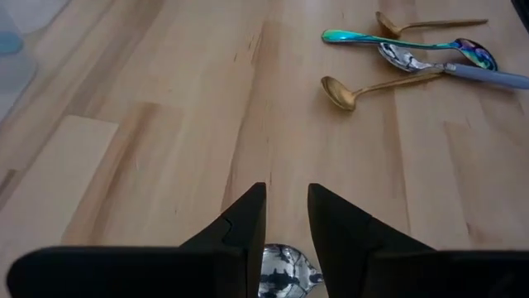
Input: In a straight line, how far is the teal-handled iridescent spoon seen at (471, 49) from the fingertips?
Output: 305 mm
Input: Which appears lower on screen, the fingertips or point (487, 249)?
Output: point (487, 249)
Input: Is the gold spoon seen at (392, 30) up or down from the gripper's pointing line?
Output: up
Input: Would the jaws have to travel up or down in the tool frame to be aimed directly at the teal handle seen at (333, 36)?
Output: up
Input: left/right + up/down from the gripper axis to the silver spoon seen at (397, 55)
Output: 125 mm right / 55 mm up
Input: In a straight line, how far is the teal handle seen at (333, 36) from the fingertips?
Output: 233 mm
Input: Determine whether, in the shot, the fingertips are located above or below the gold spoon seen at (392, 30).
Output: below
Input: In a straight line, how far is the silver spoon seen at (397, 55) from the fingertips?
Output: 239 mm
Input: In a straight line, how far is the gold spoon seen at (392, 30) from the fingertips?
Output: 279 mm
